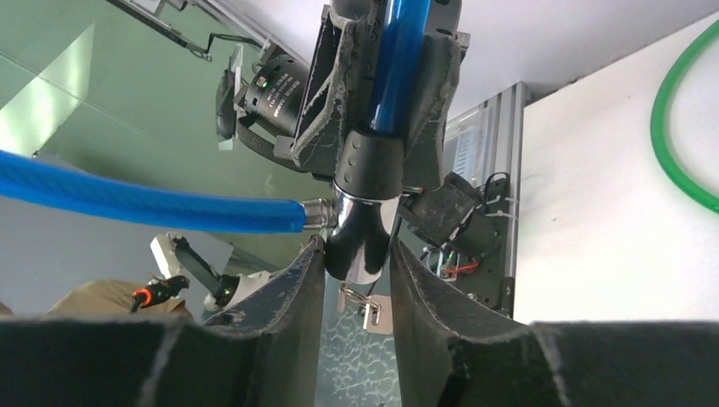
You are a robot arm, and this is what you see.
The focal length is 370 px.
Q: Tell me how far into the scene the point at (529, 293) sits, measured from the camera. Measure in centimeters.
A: 42.5
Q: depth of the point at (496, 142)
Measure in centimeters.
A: 60.7
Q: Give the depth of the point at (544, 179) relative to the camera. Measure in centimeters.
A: 49.1
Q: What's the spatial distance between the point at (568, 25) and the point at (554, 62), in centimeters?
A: 6.5
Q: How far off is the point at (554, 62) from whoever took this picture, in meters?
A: 0.589
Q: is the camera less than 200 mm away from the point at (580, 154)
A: No.
